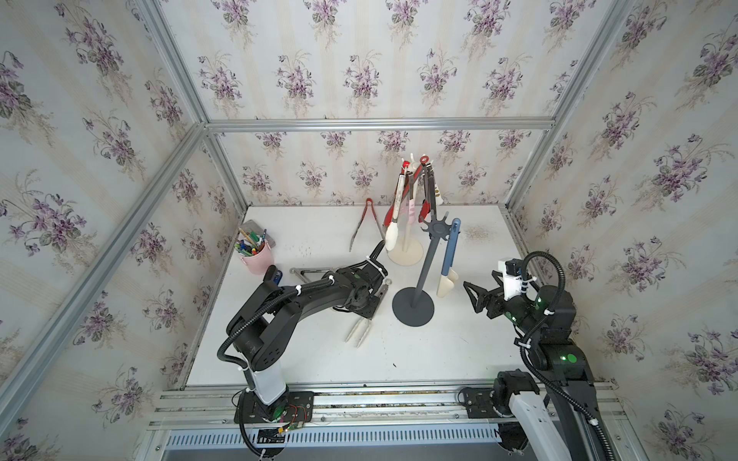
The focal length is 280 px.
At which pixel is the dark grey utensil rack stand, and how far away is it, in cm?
(413, 307), 92.7 cm
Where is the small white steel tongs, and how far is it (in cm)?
(438, 201), 87.4 cm
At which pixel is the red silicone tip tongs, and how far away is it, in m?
(425, 208), 0.890 m
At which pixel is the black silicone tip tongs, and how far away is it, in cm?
(428, 176), 77.2 cm
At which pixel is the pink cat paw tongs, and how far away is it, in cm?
(410, 191), 77.4 cm
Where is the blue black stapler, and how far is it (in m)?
(272, 272), 0.962 m
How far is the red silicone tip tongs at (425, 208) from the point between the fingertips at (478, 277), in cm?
27.4
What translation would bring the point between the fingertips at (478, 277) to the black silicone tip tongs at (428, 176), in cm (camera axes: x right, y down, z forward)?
-12.2, -27.1, 4.1
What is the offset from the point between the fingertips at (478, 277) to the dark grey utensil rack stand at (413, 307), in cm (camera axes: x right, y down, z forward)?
-14.1, 12.8, 19.5
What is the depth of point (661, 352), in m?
0.657
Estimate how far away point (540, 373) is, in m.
0.512
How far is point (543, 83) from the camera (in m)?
0.900
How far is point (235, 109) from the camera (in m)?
0.943
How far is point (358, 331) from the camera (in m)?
0.876
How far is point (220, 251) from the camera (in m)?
1.092
